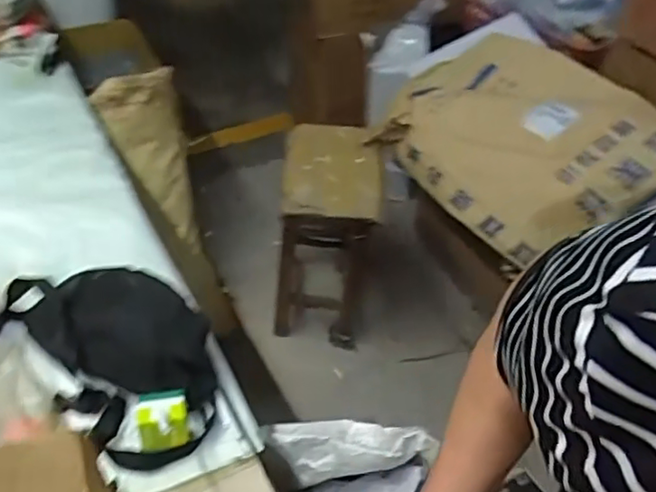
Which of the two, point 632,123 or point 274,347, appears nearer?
point 632,123

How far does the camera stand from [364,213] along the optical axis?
140.1cm

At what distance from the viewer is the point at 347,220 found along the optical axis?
1390 mm

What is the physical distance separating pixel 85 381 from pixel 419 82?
48.96 inches

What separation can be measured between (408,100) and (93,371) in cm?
113.4

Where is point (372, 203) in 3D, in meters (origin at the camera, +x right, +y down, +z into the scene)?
(0.098, -0.096, 1.416)

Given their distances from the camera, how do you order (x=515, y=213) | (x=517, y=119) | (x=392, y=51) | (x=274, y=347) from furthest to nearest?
(x=392, y=51) > (x=274, y=347) > (x=517, y=119) > (x=515, y=213)

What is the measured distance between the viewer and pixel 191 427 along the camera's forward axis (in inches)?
27.04

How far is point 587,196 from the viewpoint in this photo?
1359 mm

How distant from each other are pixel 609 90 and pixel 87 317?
54.40 inches

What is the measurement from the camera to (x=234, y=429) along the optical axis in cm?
68.2

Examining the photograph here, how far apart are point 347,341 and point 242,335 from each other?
0.310 metres

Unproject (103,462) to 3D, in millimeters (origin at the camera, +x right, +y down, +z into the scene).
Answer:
(-247, 239, 621)

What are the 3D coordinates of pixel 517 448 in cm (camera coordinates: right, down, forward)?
(13.8, 15.1, 46.2)

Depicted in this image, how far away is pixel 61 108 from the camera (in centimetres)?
120.9

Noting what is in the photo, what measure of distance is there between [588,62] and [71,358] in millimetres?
1553

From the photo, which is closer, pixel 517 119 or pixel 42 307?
pixel 42 307

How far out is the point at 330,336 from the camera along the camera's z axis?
1770 millimetres

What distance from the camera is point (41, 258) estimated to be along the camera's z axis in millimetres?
868

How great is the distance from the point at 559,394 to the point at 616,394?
39mm

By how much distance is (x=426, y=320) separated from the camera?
1865 millimetres

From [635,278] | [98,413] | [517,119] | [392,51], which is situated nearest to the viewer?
[635,278]

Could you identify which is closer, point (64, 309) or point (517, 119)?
point (64, 309)
